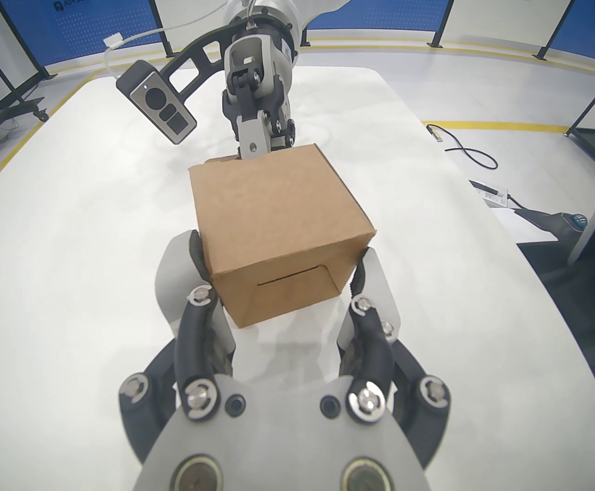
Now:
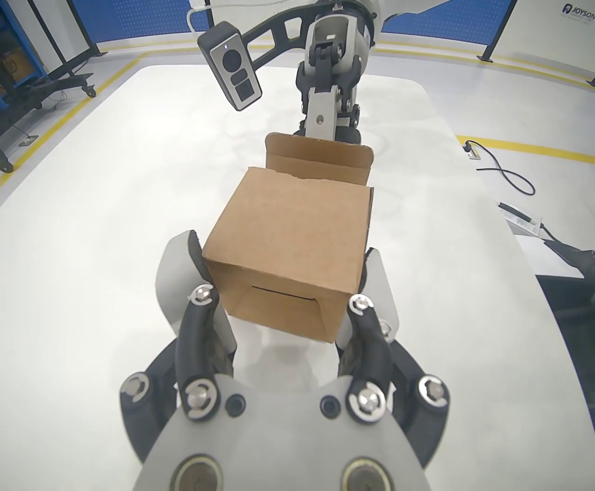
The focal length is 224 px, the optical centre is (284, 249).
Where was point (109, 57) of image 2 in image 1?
[60, 79]
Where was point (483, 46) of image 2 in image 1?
[432, 33]
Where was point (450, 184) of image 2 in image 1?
[420, 166]
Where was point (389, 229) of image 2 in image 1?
hidden
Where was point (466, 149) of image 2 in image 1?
[429, 132]
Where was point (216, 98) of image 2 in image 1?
hidden
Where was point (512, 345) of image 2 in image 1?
[508, 321]
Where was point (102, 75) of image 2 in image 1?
[54, 98]
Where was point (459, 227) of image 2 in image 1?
[436, 208]
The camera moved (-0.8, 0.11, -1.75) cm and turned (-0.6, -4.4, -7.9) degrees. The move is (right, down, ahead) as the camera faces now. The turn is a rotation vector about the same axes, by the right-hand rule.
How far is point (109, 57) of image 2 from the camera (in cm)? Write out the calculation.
Same point in image 1: (60, 79)
Lens distortion: too large to triangulate
Depth by eye ≈ 234.9 cm
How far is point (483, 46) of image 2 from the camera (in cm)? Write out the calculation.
Same point in image 1: (432, 33)
Lens distortion: too large to triangulate
Depth by eye ≈ 207.7 cm
